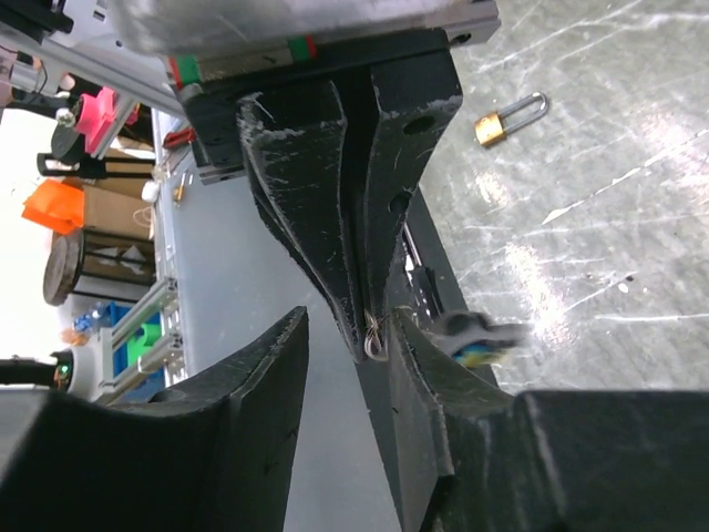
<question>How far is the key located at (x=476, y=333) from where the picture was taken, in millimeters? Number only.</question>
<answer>174</answer>
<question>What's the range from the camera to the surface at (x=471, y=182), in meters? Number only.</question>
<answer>0.466</answer>
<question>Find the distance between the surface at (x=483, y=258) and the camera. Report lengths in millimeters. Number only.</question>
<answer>440</answer>
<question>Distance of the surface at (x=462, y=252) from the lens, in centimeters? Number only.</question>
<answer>45.8</answer>
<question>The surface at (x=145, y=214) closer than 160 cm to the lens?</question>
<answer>no</answer>
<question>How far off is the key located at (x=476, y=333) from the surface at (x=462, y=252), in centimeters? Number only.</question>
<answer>29.2</answer>
